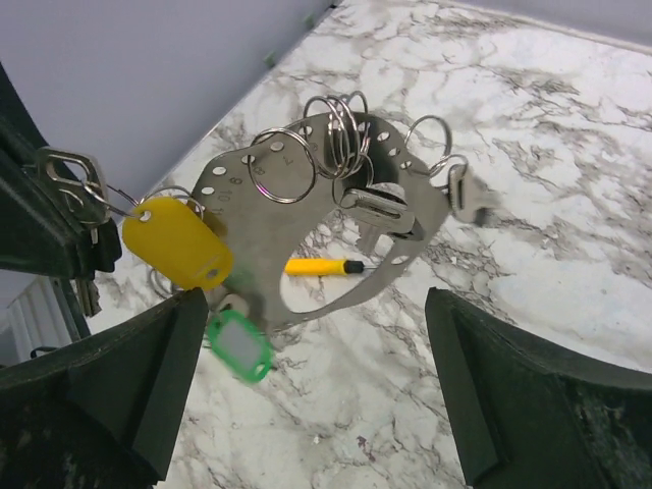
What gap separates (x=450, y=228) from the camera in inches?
16.64

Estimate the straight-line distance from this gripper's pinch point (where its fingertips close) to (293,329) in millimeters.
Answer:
306

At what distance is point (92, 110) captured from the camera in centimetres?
59.5

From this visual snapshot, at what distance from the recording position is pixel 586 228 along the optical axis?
0.369 m

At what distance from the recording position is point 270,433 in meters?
0.404

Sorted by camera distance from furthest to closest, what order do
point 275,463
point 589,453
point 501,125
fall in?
1. point 501,125
2. point 275,463
3. point 589,453

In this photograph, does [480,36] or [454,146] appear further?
[480,36]

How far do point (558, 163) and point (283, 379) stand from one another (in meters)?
0.364

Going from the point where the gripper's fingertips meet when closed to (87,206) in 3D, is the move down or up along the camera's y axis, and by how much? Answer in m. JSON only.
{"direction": "up", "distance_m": 0.031}

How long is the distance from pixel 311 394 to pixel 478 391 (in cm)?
33.3

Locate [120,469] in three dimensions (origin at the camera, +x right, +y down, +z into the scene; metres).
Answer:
(-0.047, 0.050, 0.090)

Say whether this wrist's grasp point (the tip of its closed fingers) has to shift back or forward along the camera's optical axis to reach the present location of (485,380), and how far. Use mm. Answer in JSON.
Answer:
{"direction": "back", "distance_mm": 57}

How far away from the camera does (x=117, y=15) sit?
55.2cm

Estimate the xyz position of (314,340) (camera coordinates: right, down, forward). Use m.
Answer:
(-0.016, 0.100, 0.429)

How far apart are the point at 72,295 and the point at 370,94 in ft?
1.814

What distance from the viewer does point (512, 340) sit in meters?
0.091

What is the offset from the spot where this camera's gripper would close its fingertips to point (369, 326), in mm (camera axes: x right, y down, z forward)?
(47, 62, 263)

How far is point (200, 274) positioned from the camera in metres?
0.135

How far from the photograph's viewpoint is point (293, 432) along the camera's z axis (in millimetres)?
395

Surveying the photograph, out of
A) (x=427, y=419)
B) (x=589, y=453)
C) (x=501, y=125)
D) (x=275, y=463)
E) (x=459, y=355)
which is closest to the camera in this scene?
(x=589, y=453)

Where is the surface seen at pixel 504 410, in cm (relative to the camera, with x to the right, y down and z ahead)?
(3.7, 3.4, 8.3)

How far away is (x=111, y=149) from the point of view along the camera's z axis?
2.104 ft

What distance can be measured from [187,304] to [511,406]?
0.326 ft

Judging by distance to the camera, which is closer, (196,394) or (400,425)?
(400,425)

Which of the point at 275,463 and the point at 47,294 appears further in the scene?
the point at 47,294

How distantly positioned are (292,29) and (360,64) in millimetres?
210

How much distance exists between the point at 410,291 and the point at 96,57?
543 millimetres
